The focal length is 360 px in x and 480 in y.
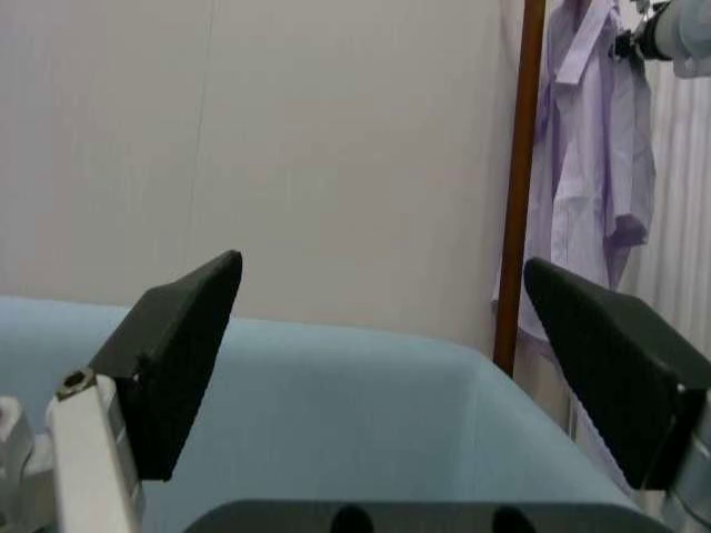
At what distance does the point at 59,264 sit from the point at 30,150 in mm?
123

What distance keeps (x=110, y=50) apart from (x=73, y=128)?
0.341 feet

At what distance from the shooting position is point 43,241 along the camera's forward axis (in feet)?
1.659

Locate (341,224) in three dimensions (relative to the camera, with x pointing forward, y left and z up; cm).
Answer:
(74.2, 2.2, 6.7)

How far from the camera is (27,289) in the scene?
498 millimetres

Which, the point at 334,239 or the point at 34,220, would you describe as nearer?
the point at 34,220

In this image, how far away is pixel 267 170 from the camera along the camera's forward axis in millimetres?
655

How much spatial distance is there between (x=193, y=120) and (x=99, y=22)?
6.31 inches

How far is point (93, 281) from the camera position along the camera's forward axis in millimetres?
537

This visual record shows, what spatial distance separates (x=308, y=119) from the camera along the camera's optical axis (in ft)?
2.291

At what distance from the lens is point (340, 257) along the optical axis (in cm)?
74.6

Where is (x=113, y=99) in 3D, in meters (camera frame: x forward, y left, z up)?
(0.540, 0.361, 0.192)

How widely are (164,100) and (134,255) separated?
0.630 feet

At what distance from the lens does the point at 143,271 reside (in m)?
0.570

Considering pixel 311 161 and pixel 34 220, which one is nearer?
pixel 34 220

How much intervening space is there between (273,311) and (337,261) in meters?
0.151

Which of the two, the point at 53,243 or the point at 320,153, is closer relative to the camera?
the point at 53,243

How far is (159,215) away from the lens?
0.577 m

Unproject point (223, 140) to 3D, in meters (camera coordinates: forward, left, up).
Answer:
(0.618, 0.221, 0.165)

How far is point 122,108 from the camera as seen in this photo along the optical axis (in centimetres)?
54.6

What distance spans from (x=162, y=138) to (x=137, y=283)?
17.9 cm
